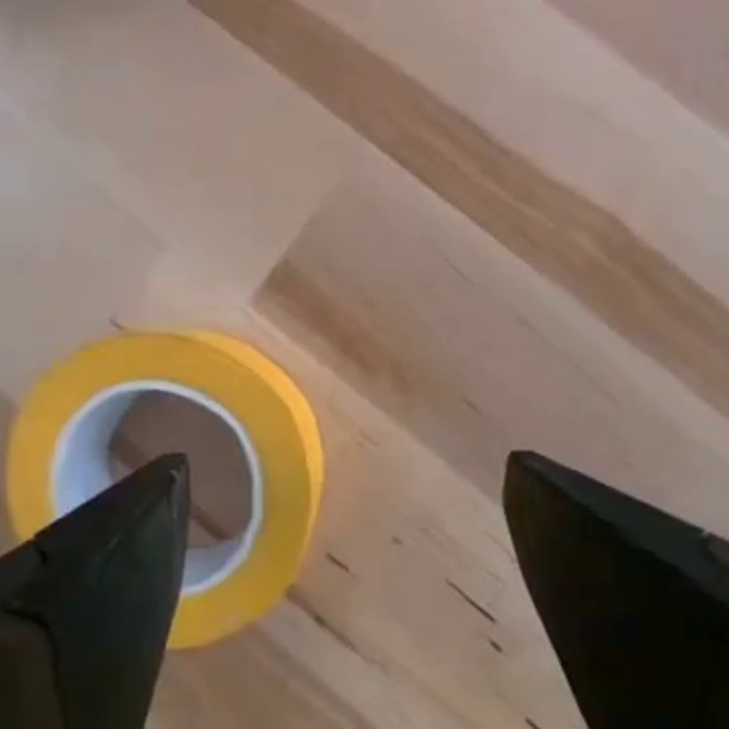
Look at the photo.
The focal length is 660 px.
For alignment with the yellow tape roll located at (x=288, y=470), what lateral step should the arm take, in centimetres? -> 1.2cm left.
